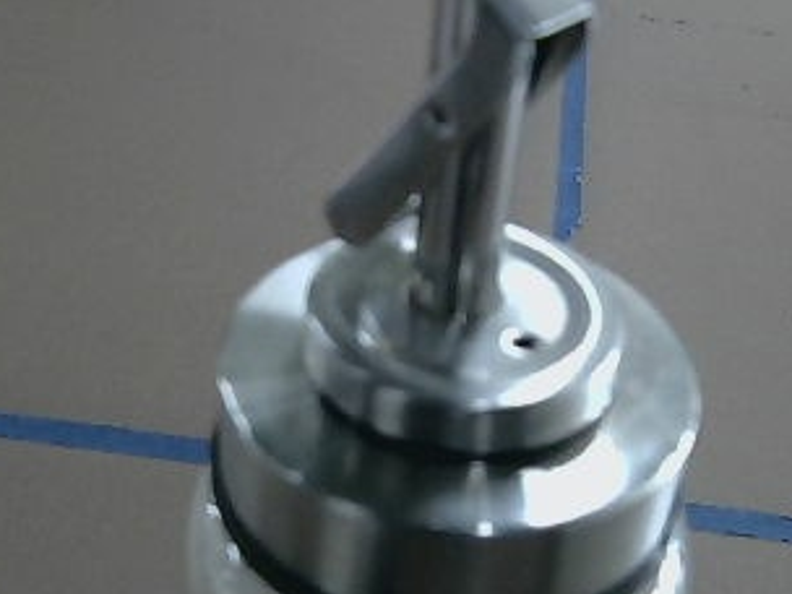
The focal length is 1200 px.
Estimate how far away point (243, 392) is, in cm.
12.1
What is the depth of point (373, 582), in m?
0.117
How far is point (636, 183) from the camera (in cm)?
46.9
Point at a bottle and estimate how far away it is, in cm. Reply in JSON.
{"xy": [438, 540], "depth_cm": 11.2}
